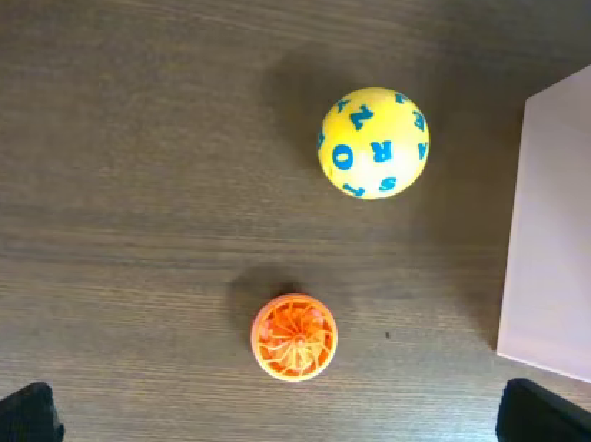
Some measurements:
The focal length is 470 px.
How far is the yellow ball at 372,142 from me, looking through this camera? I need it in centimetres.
25.2 cm
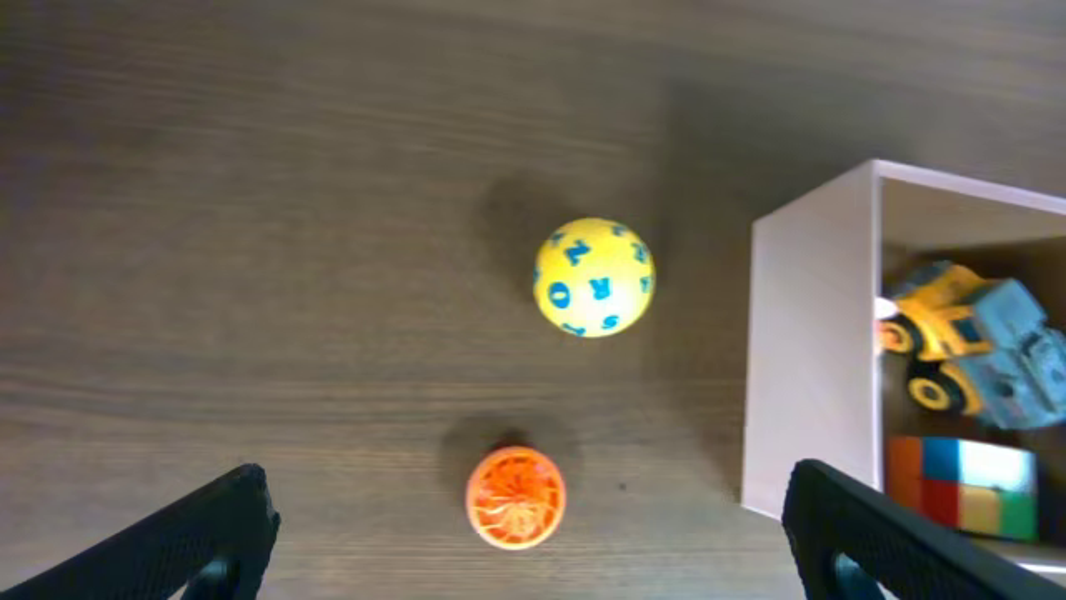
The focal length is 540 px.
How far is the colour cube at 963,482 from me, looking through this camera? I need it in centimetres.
30.4 cm
